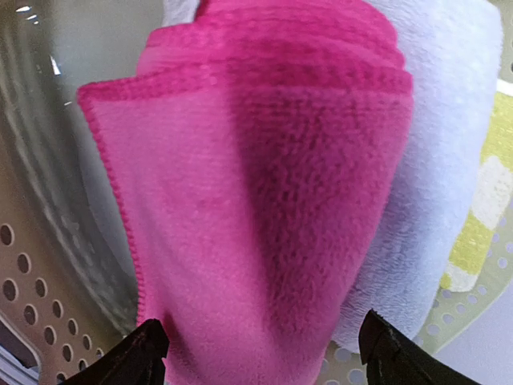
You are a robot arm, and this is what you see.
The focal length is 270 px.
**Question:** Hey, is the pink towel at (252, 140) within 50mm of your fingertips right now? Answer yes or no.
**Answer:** no

